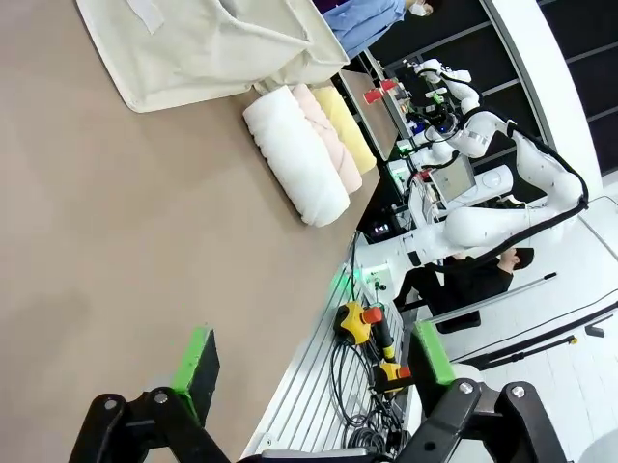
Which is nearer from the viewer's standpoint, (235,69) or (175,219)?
(175,219)

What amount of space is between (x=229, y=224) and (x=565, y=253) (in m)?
3.618

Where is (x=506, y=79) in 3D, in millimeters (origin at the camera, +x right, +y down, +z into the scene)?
(2386, -1901, 3456)

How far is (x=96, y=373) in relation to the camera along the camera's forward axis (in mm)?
194

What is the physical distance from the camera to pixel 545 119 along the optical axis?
3.268m

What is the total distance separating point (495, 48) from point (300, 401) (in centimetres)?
438.1

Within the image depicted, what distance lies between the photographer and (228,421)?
276mm

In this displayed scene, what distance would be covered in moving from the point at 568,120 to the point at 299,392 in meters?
4.282

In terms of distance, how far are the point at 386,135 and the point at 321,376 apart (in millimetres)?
1977

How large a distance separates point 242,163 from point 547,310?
2.977m

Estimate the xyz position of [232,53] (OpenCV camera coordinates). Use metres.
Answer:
(-0.076, -0.184, 0.312)

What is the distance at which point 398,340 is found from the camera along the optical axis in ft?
3.778

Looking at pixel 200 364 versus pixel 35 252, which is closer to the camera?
pixel 200 364

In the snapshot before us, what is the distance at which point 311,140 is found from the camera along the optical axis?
1.602ft

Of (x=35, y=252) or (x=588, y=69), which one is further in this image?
(x=588, y=69)

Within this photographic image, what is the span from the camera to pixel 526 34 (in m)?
2.957

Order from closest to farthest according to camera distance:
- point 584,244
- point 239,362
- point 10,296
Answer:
point 10,296 < point 239,362 < point 584,244

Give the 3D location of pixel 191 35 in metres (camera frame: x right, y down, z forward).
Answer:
(-0.102, -0.177, 0.259)

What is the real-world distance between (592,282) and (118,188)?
3.371 metres

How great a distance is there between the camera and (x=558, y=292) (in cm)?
250.5

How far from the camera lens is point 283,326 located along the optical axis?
1.308 feet

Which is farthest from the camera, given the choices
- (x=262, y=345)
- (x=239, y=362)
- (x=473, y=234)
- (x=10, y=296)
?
(x=473, y=234)

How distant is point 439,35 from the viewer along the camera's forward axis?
11.640 feet
